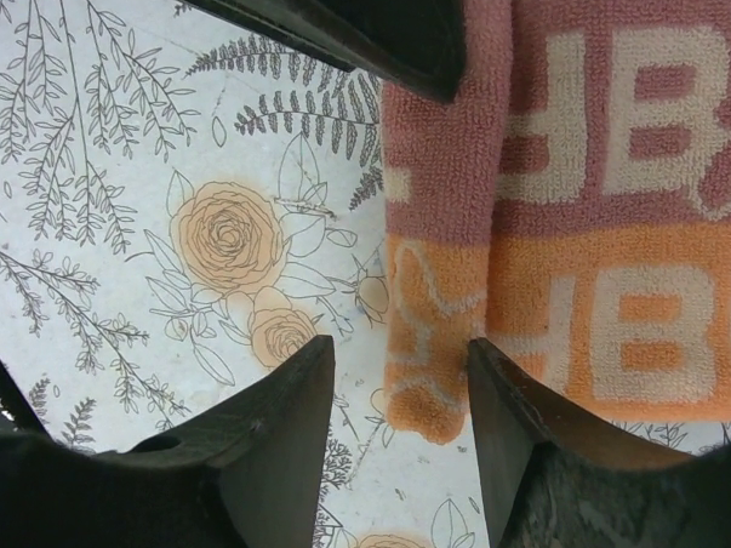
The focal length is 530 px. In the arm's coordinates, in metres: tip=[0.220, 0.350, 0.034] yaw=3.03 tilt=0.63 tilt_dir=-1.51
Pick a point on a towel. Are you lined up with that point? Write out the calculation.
Towel: at (649, 192)
Where the gripper would land if lowered straight down: (400, 342)
Error right in the picture ≈ 0.069 m
Error up in the picture ≈ 0.043 m
Picture right, in the arm's axes = (cos(yaw), sin(yaw)) = (cos(3.03), sin(3.03)) = (-0.994, 0.111)
Picture up, in the arm's axes = (-sin(yaw), cos(yaw)) = (-0.111, -0.994)
Move = error right × picture right + error up × picture up = 0.069 × (-0.994, 0.111) + 0.043 × (-0.111, -0.994) = (-0.073, -0.035) m
Goal = tip + move = (0.220, 0.350) + (-0.073, -0.035) = (0.147, 0.315) m
Distance to move = √((-0.073)² + (-0.035)²) = 0.081 m
Lined up (within 0.02 m)? 0.081 ≥ 0.02, so no
